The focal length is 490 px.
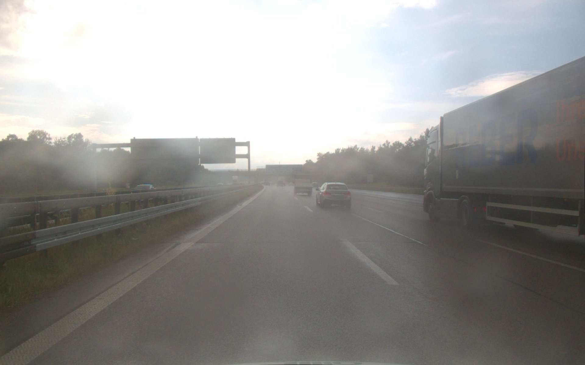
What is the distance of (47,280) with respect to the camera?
6.92 meters

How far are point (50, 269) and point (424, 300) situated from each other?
565 cm

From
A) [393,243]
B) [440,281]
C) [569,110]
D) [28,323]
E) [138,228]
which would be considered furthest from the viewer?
[138,228]

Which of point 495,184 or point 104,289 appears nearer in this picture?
point 104,289

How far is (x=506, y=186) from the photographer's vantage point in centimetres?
1363

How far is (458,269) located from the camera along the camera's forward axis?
869cm

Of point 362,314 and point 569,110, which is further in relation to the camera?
point 569,110

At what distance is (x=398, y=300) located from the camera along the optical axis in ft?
20.9

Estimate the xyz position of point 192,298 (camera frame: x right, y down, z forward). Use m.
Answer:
(-1.36, 1.48, 6.38)

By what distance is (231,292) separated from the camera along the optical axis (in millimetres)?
6835

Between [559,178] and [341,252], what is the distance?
514 centimetres

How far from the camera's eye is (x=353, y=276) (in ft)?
25.9

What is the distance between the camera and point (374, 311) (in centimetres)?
586

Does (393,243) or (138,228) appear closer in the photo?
(393,243)

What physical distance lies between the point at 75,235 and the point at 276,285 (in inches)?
150

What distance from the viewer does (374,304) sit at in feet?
19.9

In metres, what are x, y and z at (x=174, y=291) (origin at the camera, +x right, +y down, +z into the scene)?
(-1.72, 1.50, 6.86)

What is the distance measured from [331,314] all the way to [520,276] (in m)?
4.03

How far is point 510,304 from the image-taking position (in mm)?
6199

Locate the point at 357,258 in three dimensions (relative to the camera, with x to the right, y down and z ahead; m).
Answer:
(1.21, 1.51, 9.85)

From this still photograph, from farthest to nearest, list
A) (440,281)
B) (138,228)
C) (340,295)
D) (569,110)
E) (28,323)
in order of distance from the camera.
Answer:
(138,228) → (569,110) → (440,281) → (340,295) → (28,323)

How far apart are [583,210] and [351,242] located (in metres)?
5.08

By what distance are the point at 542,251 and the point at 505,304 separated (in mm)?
5645
